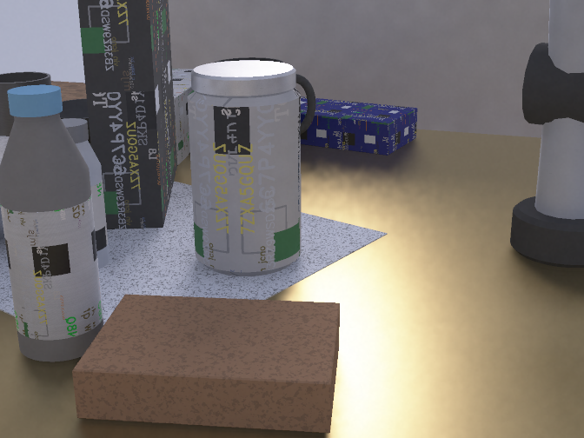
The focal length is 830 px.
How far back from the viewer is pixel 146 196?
72.2 centimetres

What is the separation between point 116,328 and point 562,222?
35.2 cm

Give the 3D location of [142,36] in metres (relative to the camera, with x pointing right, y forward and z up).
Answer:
(-0.122, 0.676, 0.149)

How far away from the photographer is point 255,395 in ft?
1.43

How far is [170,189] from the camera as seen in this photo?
2.696 ft

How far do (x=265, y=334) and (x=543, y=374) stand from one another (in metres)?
0.17

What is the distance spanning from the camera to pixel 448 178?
87.0cm

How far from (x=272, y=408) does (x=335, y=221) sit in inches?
12.97

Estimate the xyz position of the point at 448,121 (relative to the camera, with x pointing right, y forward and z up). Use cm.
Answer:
(21.8, 116.6, 13.6)

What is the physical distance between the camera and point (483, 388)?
18.97 inches

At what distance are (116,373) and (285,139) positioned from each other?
0.23m

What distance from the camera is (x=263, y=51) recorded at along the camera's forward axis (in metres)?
1.23

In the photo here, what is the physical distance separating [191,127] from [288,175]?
0.08 metres

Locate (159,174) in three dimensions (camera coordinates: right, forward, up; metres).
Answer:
(-0.114, 0.716, 0.039)

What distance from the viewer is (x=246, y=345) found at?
46.5 cm

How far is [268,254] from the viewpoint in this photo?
0.62 metres

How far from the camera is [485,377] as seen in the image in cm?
49.3
